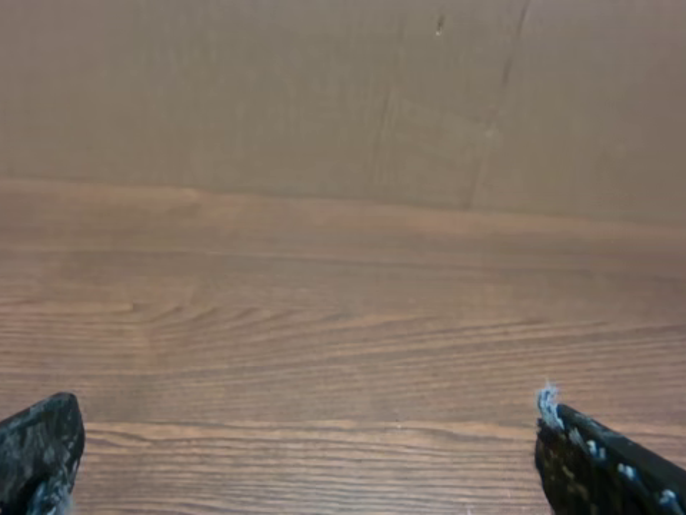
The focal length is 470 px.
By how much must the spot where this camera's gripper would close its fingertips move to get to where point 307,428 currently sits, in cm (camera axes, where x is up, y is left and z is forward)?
(-7.7, 1.7, 20.4)

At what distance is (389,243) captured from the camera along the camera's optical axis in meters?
0.54

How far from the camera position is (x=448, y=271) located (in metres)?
0.51

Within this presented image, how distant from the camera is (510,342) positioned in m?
0.41

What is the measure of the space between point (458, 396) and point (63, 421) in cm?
30.2

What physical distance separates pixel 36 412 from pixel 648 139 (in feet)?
2.55

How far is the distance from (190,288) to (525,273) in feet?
1.17

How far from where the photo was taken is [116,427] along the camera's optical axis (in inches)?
10.86

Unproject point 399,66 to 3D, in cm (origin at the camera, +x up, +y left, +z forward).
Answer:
(23.2, -6.8, 56.8)

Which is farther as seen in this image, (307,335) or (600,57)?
(600,57)

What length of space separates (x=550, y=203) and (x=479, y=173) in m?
0.13

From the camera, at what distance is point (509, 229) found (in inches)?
24.63

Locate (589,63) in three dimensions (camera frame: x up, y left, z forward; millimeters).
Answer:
(244, -310, 599)

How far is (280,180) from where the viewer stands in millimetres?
615

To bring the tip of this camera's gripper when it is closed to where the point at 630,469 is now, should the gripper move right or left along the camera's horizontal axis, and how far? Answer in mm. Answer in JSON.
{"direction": "right", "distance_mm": 50}

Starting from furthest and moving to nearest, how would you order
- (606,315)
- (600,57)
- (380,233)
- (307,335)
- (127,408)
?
(600,57)
(380,233)
(606,315)
(307,335)
(127,408)

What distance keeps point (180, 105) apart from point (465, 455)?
0.48 m

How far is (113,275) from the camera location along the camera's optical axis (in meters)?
0.41

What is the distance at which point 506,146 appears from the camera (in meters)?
0.64

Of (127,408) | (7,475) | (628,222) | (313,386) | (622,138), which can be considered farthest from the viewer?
(628,222)

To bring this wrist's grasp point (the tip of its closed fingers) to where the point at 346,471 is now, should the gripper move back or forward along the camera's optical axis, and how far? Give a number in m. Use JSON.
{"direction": "forward", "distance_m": 0.182}

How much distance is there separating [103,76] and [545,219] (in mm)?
605

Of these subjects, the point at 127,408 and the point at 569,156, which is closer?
the point at 127,408

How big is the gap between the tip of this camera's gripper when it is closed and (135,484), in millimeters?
207

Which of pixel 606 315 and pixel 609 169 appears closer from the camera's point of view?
pixel 606 315

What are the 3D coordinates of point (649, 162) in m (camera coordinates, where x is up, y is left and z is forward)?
(0.135, -0.436, 0.681)

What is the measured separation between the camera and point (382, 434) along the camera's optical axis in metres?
0.30
